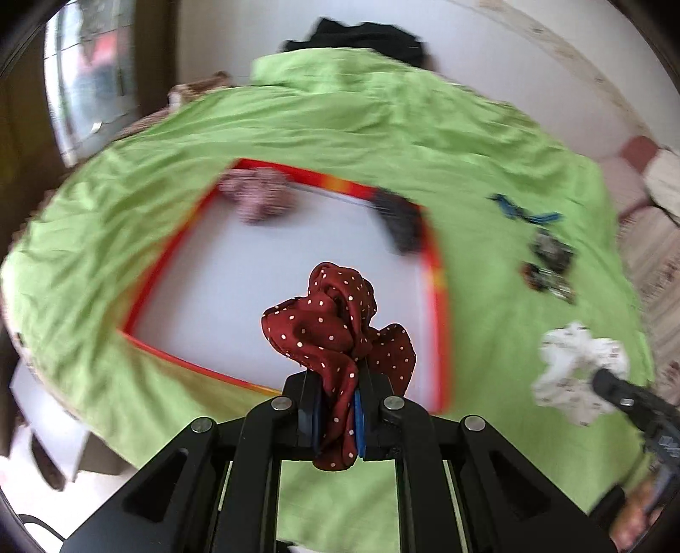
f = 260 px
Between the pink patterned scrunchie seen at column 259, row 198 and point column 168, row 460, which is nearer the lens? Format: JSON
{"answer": "point column 168, row 460"}
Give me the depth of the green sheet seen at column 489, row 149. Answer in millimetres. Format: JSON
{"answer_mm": 482}
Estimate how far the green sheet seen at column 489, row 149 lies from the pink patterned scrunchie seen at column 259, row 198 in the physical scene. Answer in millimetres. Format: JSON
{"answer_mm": 544}
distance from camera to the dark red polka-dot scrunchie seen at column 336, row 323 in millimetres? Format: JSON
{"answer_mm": 100}
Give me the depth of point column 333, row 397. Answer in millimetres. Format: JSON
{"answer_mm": 89}
